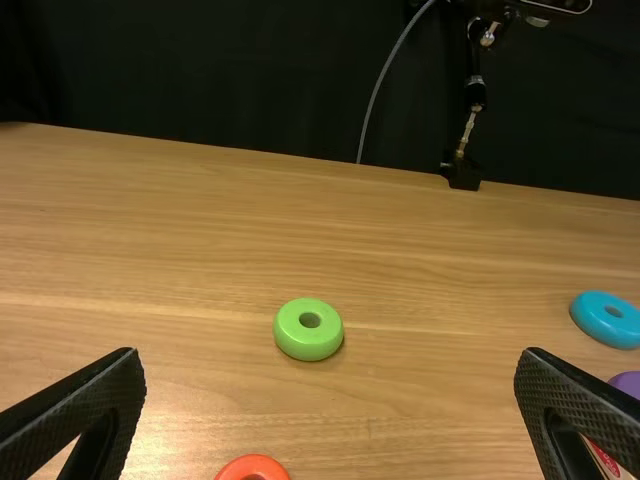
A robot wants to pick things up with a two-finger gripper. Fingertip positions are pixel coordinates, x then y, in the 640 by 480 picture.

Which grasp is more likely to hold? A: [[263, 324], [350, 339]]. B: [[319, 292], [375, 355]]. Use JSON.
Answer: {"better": "A", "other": "slips"}

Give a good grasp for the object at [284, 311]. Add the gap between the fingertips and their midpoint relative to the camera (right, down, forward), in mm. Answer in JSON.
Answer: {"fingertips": [[259, 326], [354, 344]], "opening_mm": 74, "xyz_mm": [-12, 74, 296]}

